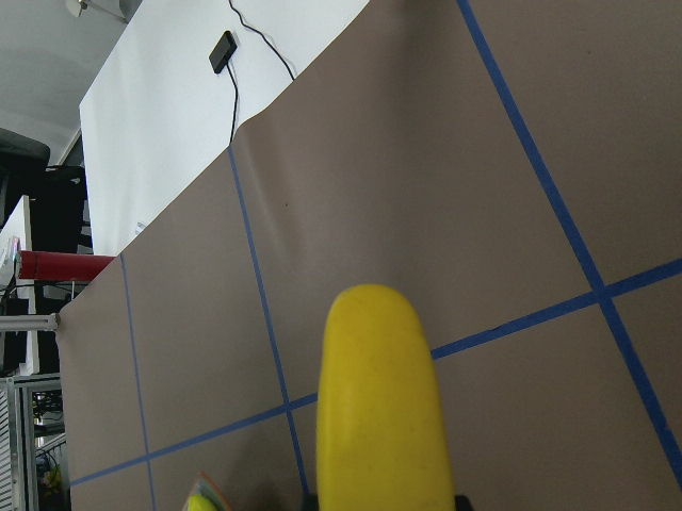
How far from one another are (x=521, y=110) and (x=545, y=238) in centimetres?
12.0

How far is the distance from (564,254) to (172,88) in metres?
0.991

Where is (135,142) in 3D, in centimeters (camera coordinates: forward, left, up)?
(124.0, 51.8, 28.2)

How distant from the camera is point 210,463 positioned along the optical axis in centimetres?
74.5

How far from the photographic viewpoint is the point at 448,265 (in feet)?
1.593

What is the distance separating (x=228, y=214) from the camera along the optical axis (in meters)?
0.753

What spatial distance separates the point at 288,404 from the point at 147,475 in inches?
16.47

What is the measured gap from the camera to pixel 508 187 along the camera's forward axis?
0.447 m

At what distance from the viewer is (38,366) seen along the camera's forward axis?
172.7 cm

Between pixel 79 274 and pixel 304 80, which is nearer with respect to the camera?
pixel 304 80

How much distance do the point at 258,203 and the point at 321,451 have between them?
58.9 centimetres

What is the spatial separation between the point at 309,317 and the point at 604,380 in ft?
1.110

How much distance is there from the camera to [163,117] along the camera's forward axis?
1145 millimetres

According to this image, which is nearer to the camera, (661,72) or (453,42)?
(661,72)

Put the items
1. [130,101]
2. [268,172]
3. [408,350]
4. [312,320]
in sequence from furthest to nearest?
[130,101] → [268,172] → [312,320] → [408,350]

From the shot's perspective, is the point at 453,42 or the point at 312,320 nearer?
the point at 453,42

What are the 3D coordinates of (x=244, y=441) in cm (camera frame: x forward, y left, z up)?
(69.2, 13.6, -26.4)

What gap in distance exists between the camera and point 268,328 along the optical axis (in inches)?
26.39

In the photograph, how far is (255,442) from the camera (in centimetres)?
67.5

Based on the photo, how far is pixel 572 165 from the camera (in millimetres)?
411

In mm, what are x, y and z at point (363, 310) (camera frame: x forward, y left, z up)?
(157, -7, -18)

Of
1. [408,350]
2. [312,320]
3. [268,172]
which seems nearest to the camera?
[408,350]

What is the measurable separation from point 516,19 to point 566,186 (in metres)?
0.167
